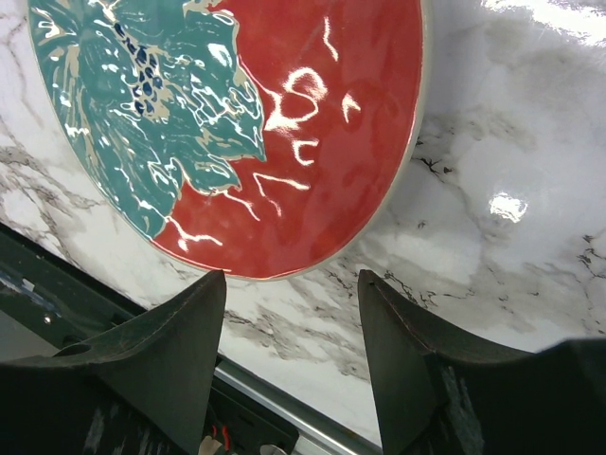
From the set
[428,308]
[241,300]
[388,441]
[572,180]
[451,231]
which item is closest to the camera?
[388,441]

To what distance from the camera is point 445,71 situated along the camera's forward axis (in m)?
0.156

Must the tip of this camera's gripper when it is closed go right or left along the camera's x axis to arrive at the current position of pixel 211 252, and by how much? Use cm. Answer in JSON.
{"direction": "left", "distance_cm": 5.0}

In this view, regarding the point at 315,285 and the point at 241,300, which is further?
the point at 241,300

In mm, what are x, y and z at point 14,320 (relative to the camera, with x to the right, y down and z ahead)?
(-339, 106, 428)

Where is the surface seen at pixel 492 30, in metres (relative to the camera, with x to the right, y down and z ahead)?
(0.073, -0.077, 0.143)

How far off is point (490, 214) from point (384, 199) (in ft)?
0.177

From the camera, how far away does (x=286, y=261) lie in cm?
19.7

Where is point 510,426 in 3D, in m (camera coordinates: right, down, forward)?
(0.025, 0.024, 0.045)

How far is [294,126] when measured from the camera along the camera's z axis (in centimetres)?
17.8

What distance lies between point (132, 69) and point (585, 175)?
227 mm

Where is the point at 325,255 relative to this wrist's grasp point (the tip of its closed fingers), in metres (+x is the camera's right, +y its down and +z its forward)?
(0.016, -0.007, 0.035)

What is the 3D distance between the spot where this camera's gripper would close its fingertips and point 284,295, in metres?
0.099

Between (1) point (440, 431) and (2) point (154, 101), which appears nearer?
(1) point (440, 431)

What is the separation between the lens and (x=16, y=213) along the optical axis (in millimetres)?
337

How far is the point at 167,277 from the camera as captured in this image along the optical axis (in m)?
0.286

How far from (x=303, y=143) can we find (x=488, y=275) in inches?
4.42

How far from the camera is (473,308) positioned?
19.5 centimetres

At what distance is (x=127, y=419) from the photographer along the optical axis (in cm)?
6.9

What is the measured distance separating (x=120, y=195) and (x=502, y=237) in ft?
0.720

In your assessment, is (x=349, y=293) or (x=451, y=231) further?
(x=349, y=293)

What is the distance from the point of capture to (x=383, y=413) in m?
0.105

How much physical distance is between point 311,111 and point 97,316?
30.7 centimetres

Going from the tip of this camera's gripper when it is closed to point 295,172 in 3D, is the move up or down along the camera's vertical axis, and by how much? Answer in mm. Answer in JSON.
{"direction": "up", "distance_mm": 48}

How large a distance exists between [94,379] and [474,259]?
17.2 cm

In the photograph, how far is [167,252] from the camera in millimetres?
232

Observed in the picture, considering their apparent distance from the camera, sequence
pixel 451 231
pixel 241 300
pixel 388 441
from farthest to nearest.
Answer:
pixel 241 300 > pixel 451 231 > pixel 388 441
